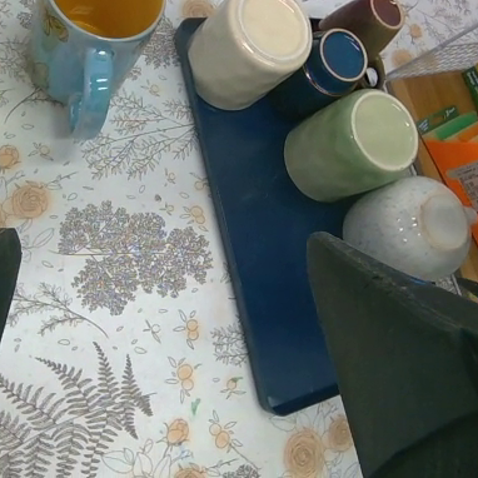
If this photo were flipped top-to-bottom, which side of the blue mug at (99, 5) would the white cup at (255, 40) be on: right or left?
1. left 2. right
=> 2
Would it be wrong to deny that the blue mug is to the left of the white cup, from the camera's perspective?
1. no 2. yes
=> 2
